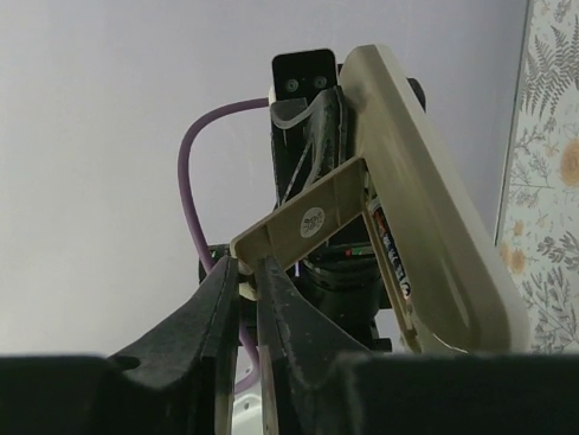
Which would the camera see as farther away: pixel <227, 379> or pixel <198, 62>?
pixel <198, 62>
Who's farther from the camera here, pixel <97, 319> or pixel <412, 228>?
pixel <97, 319>
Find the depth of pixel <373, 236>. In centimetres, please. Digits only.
18.0
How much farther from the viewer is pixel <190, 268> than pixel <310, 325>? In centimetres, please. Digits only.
64.2
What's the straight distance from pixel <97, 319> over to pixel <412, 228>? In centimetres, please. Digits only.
68.8
